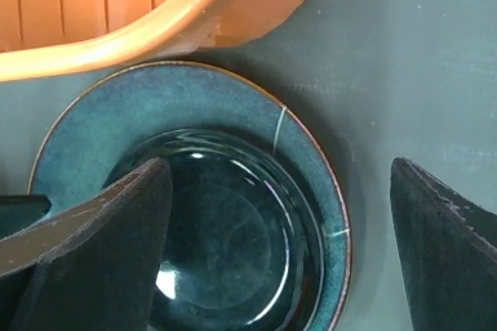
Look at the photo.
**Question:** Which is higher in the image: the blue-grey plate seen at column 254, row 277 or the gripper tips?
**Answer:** the gripper tips

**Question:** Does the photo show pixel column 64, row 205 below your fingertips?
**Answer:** yes

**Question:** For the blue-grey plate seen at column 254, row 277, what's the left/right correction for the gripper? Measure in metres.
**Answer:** left by 0.019

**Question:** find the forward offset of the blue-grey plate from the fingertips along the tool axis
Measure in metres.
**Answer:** 0.034

